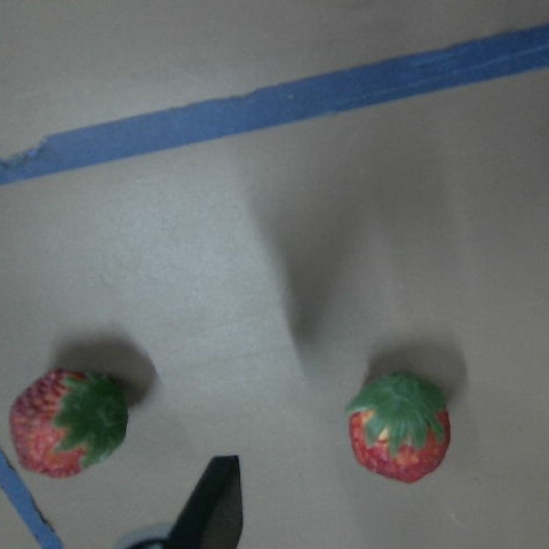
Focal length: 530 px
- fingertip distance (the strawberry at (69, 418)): 0.096 m
